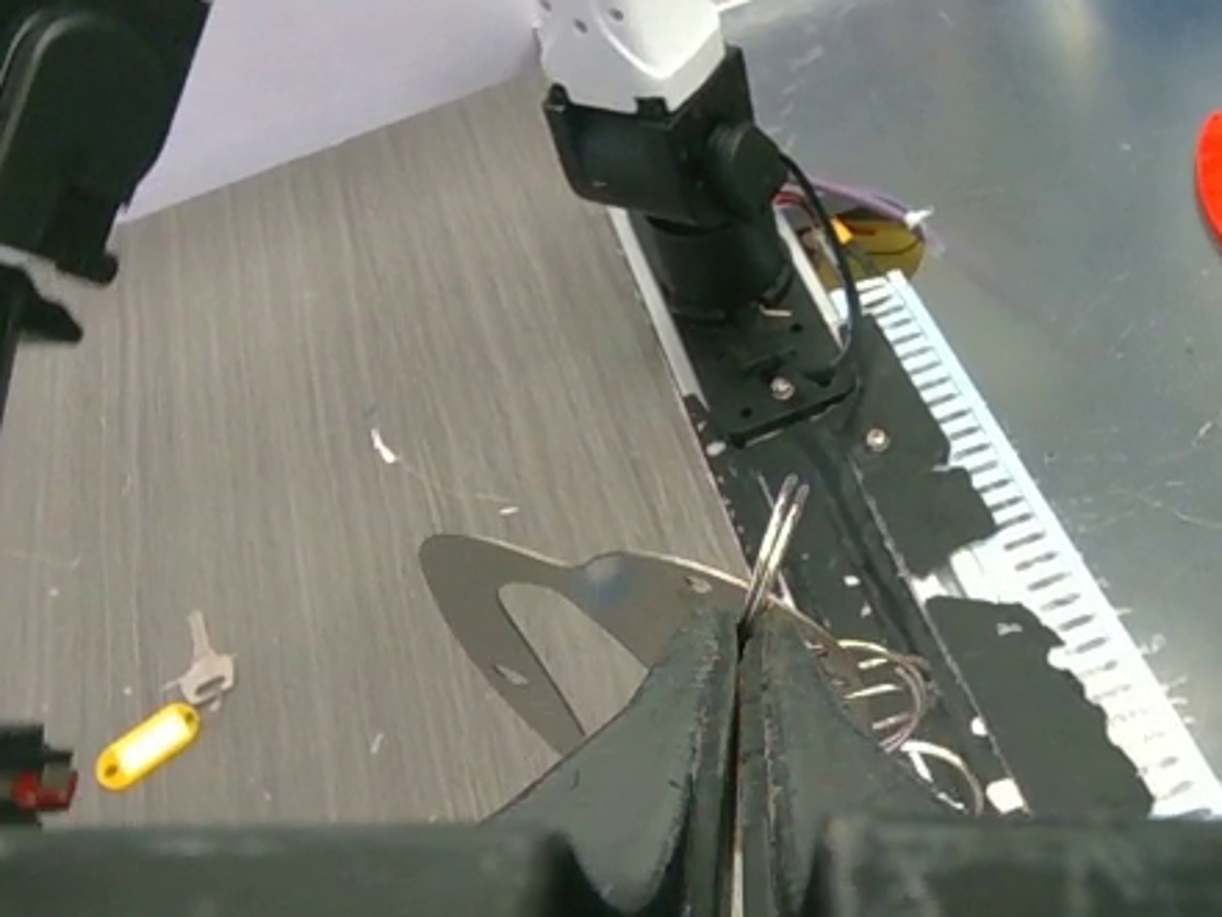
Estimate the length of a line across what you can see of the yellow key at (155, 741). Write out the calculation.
Real size ≈ 5.1 cm
Opposite edges: (100, 780), (198, 711)
Size in pixels = √((198 - 100)² + (780 - 711)²) = 120 px
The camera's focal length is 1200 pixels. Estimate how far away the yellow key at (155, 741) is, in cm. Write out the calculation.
Depth = focal length · real size / size in pixels = 1200 · 5.1 / 120 = 51.0 cm
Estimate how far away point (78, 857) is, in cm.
3.4
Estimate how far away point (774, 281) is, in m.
0.595
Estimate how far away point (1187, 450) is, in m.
0.517
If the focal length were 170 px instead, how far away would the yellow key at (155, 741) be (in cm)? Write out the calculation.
Depth = focal length · real size / size in pixels = 170 · 5.1 / 120 = 7.2 cm
